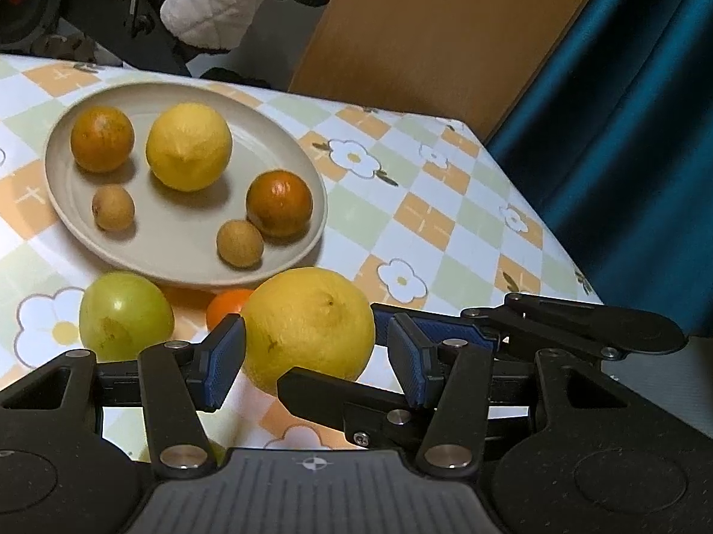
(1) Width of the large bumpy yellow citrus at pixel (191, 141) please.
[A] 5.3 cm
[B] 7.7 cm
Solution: A
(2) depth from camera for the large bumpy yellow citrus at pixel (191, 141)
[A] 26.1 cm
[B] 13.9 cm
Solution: A
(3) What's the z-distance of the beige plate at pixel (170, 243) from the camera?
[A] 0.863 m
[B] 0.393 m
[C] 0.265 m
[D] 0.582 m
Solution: C
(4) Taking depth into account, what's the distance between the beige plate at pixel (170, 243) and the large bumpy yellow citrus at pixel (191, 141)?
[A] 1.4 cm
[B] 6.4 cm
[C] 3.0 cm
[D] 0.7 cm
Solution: B
